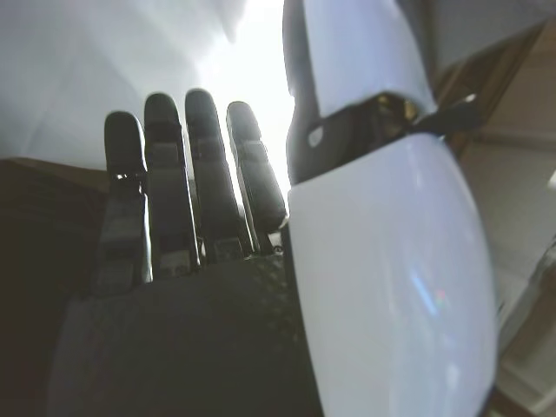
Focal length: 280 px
the surface at (201, 52) distance from viewpoint (centimeters) = 34.4
the surface at (538, 386) farther than the surface at (221, 32) by (centimeters) = 71.5
sensor-to-surface at (496, 170) distance (centimeters) = 138.1
depth reading for the surface at (499, 225) (centimeters) = 130.4
lens-to-surface at (509, 338) distance (centimeters) = 116.3
depth reading for the surface at (536, 331) (centimeters) = 111.0
